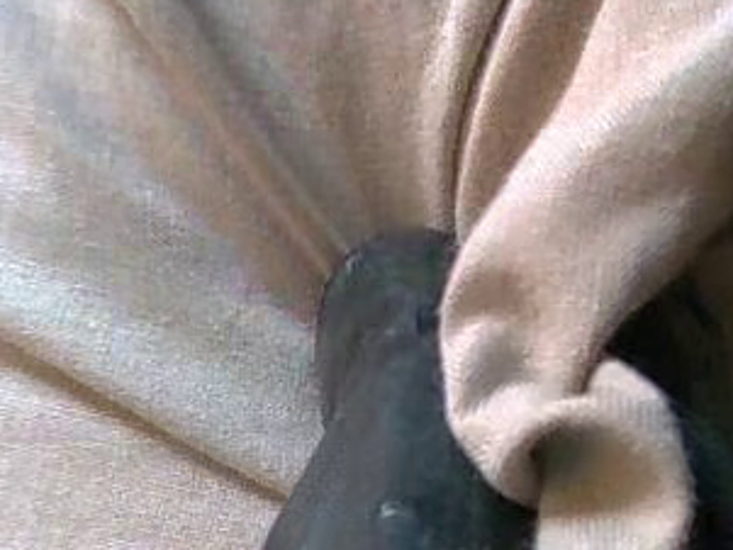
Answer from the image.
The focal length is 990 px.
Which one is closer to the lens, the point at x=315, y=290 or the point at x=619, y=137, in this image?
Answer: The point at x=619, y=137
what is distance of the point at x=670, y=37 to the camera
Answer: 6.9 cm
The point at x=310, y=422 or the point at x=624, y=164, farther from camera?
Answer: The point at x=310, y=422
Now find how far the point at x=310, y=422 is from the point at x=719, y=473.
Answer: 4.9 cm
